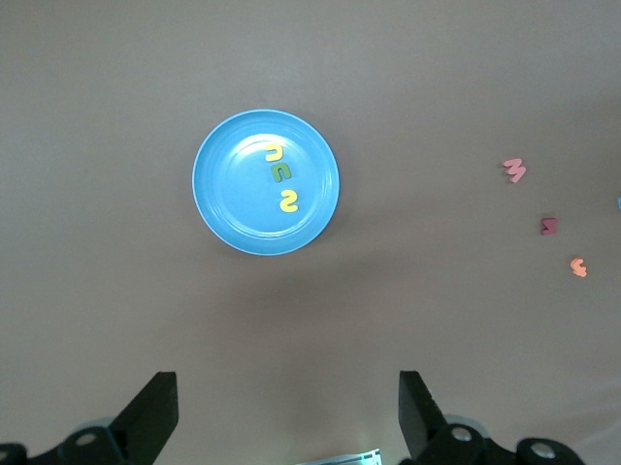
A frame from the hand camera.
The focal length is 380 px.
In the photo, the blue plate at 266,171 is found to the left of the gripper.
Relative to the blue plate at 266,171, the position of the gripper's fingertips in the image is lower.
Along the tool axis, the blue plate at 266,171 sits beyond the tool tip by 0.368 metres.
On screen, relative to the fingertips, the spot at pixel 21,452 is lower.
